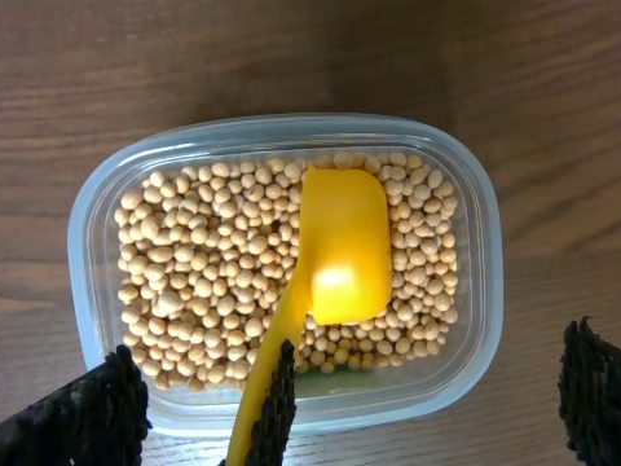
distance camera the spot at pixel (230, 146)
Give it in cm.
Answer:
The depth of the spot at pixel (230, 146) is 15.6 centimeters.
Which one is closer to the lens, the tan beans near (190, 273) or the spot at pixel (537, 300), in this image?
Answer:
Measured from the camera, the closer of the tan beans near (190, 273) and the spot at pixel (537, 300) is the tan beans near (190, 273).
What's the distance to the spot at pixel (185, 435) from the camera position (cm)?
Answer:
Seen from the camera, the spot at pixel (185, 435) lies at a depth of 16.6 centimeters.
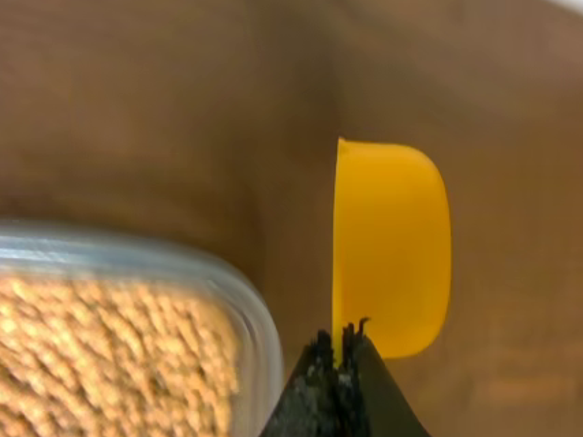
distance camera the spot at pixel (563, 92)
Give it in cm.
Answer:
The depth of the spot at pixel (563, 92) is 37.0 centimeters.
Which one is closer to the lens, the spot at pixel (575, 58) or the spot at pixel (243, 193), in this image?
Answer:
Measured from the camera, the closer of the spot at pixel (575, 58) and the spot at pixel (243, 193) is the spot at pixel (243, 193).
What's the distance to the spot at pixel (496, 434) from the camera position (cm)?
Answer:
Seen from the camera, the spot at pixel (496, 434) lies at a depth of 28.0 centimeters.
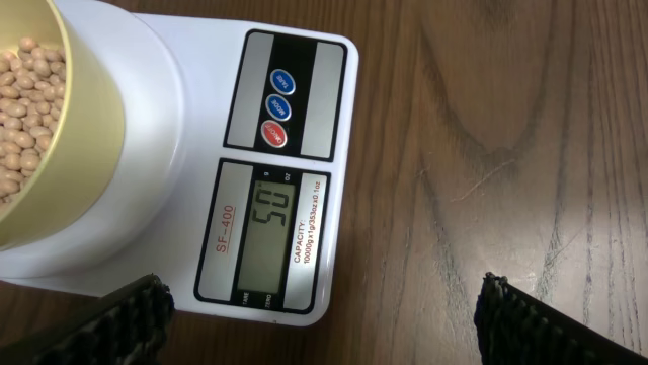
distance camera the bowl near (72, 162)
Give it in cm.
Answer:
The depth of the bowl near (72, 162) is 11.4 centimeters.
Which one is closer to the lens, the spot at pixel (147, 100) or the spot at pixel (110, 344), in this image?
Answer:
Measured from the camera, the closer of the spot at pixel (147, 100) and the spot at pixel (110, 344) is the spot at pixel (110, 344).
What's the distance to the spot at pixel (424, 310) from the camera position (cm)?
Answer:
Seen from the camera, the spot at pixel (424, 310) lies at a depth of 16.3 centimeters.
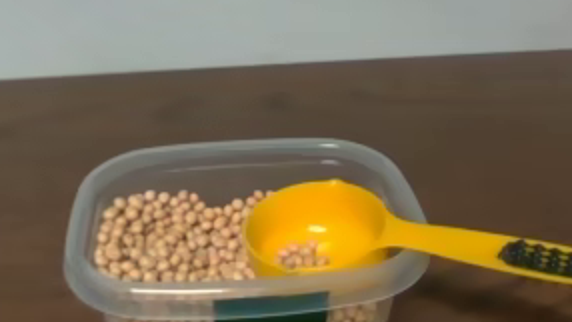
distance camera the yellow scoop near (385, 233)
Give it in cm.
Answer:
The depth of the yellow scoop near (385, 233) is 28.2 centimeters.
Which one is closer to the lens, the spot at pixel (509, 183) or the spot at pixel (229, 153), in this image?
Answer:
Measured from the camera, the closer of the spot at pixel (509, 183) and the spot at pixel (229, 153) is the spot at pixel (229, 153).
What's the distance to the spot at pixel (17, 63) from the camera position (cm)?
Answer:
Seen from the camera, the spot at pixel (17, 63) lies at a depth of 58.3 centimeters.
